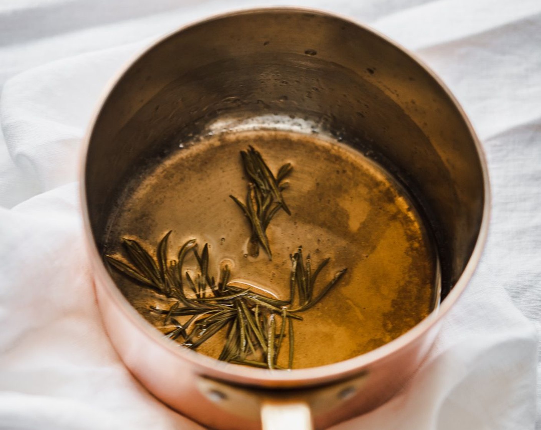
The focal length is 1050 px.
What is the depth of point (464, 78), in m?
0.482
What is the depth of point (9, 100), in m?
0.440
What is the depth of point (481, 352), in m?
0.399
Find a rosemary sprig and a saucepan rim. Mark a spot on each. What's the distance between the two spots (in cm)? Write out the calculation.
Rosemary sprig: pixel (223, 301), depth: about 40.9 cm
Saucepan rim: pixel (264, 373), depth: about 33.3 cm
Difference in the image plane: about 2.3 cm
Depth difference = 40.9 - 33.3 = 7.6 cm
Distance = sqrt(difference in the image plane^2 + depth difference^2) = sqrt(2.3^2 + 7.6^2) = 7.9 cm
